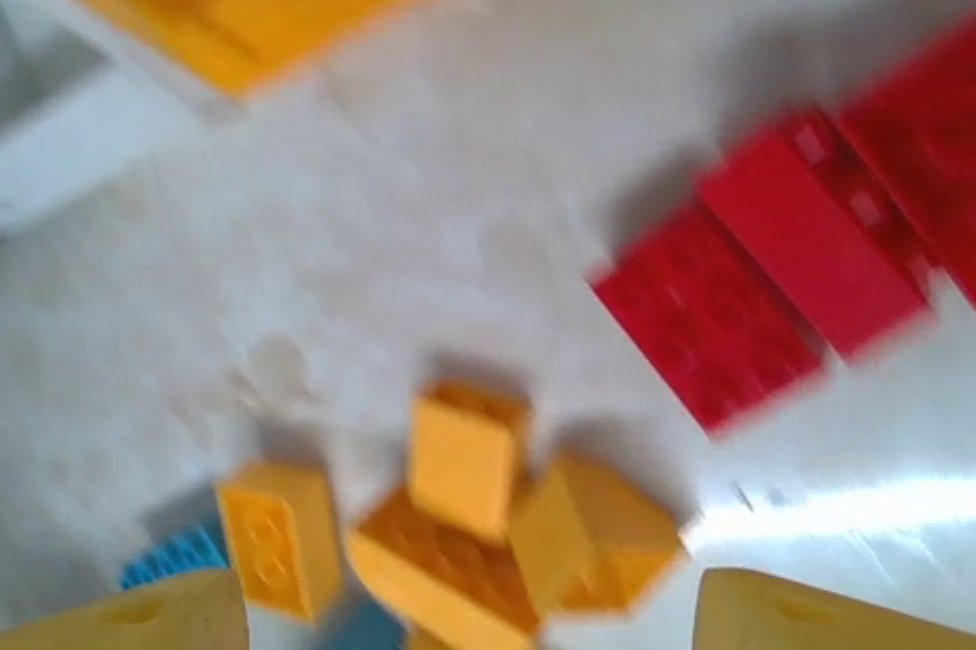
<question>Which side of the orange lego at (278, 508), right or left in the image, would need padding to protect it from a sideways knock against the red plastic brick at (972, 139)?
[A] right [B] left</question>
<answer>A</answer>
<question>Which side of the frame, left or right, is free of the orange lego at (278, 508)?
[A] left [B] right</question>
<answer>B</answer>
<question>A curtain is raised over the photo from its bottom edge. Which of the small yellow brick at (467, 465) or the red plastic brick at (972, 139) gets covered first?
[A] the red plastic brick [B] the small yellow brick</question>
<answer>B</answer>
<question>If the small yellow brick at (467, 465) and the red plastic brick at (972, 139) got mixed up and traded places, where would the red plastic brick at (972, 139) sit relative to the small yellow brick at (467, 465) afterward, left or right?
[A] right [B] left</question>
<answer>B</answer>
